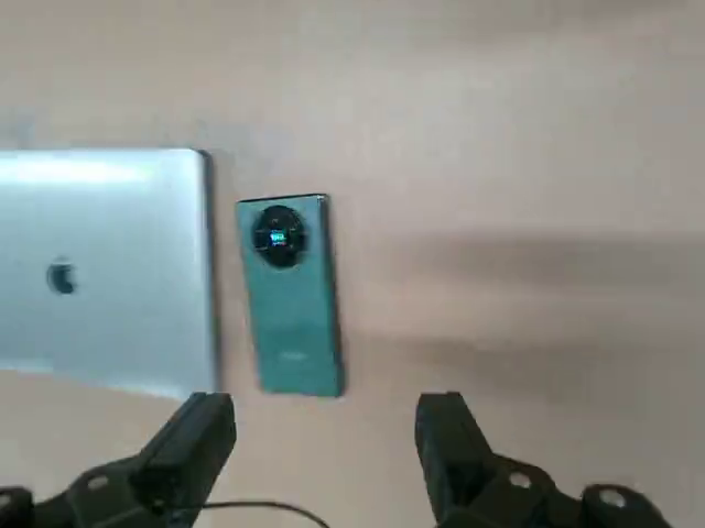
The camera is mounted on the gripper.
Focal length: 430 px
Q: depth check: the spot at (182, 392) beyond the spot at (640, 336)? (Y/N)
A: Y
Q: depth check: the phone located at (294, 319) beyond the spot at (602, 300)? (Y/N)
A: Y
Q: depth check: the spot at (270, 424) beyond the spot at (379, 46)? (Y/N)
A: Y
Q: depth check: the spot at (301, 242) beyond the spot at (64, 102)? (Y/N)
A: N
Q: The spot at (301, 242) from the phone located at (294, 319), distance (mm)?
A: That's roughly 59 millimetres.
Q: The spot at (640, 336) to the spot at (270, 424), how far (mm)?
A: Approximately 286 millimetres.
